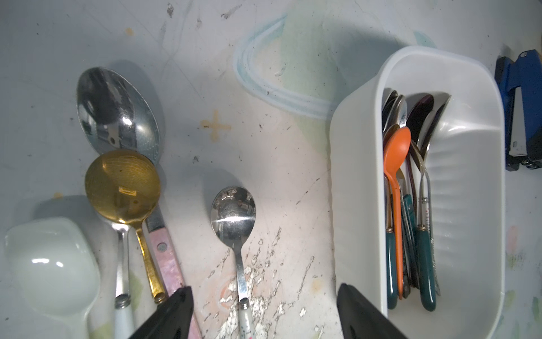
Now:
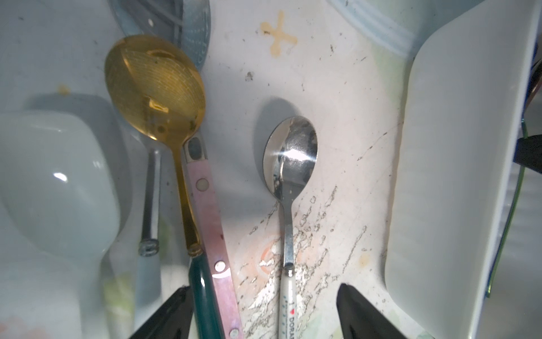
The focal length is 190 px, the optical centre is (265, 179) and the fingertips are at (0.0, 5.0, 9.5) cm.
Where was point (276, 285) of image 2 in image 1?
[237, 317]
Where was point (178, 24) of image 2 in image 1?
[134, 139]
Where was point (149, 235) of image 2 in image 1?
[122, 292]
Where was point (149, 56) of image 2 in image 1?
[116, 165]
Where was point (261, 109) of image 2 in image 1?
[208, 180]
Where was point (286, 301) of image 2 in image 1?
[243, 331]
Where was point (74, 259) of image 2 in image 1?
[66, 317]
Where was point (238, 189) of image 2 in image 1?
[195, 243]
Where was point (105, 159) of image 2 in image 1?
[87, 243]
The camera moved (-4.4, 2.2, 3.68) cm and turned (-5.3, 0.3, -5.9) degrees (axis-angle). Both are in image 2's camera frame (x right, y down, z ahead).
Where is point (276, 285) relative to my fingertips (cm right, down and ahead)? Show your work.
In image 1: (237, 317)
Lens distortion: small
Corrected for the turn = (237, 317) rotated by (5.3, -0.3, 5.9) degrees = (225, 289)
Parallax in x = 225 - 276 = -51 px
Pixels from centre = 225 - 265 = -40 px
Depth = (focal length * move right - pixels from centre * move ahead) / parallax = (190 * (-4.4) - (-40) * 3.68) / (-51) = (-836 - (-147.2)) / (-51) = -688.8 / (-51) = 13.5 cm
Right of the camera ~ 0.8 cm
Down from the camera ~ 7.0 cm
From the fingertips = (right, down, depth) - fingertips = (0.8, 7.0, 13.5) - (0.0, 5.0, 9.5) = (0.8, 2.0, 4.0) cm
If I closed now, would that point be between the fingertips? no
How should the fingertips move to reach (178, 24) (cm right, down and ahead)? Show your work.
In image 1: (134, 139)
Lens distortion: small
Corrected for the turn = (134, 139) rotated by (5.3, -0.3, 5.9) degrees = (135, 106)
Parallax in y = 106 - 24 = 82 px
Pixels from centre = 106 - 179 = -73 px
Depth = (focal length * move down - pixels from centre * move ahead) / parallax = (190 * 2.2 - (-73) * 3.68) / 82 = (418 - (-268.64)) / 82 = 686.64 / 82 = 8.4 cm
Right of the camera ~ -3.9 cm
Down from the camera ~ -6.4 cm
From the fingertips = (right, down, depth) - fingertips = (-3.9, -6.4, 8.4) - (0.0, 5.0, 9.5) = (-3.9, -11.4, -1.1) cm
If I closed now, would that point be between the fingertips? no
